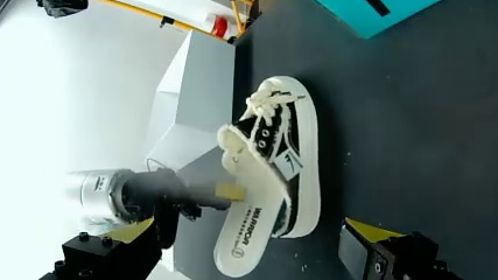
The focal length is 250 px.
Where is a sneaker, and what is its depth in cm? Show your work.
Position in the image: (269, 147)
Edges: (233, 175), (317, 178)
Size in pixels = sqrt((317 - 233)**2 + (178 - 175)**2) = 84 px
Real size ~ 11.2 cm
Distance from the camera = focal length * real size / size in pixels = 250 * 11.2 / 84 = 33.3 cm
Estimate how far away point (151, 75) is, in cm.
187.5
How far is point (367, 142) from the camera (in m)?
0.28
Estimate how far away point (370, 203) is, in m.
0.26
